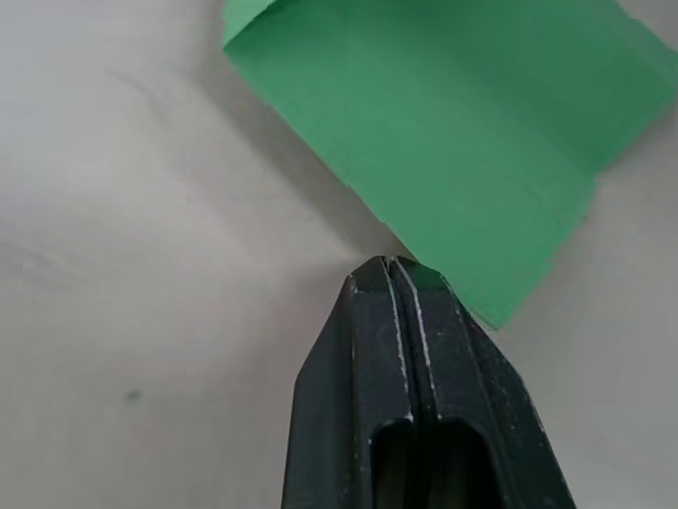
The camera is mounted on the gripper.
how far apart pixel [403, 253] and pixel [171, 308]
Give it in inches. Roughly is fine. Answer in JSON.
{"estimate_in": 2}
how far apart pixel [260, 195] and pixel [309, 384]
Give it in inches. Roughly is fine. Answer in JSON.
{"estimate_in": 2}
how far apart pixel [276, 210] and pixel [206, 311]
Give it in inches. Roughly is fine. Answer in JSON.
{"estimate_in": 1}
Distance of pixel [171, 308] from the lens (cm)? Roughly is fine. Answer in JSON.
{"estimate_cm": 10}
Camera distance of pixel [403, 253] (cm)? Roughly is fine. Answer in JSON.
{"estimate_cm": 11}
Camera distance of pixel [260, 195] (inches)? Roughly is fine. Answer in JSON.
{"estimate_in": 4}
